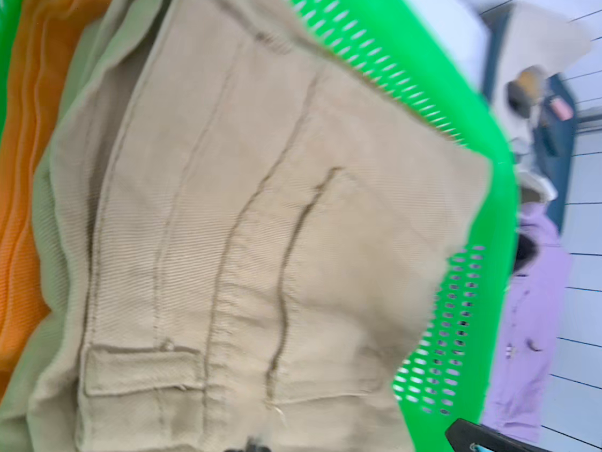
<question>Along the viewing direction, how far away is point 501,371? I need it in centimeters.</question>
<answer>55.6 cm</answer>
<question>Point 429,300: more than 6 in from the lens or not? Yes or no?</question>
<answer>Yes</answer>
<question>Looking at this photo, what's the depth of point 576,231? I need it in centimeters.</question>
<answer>75.0 cm</answer>
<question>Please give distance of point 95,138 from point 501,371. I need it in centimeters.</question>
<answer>59.5 cm</answer>
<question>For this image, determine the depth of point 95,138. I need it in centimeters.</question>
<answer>13.1 cm</answer>
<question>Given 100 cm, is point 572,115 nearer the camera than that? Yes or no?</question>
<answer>Yes</answer>
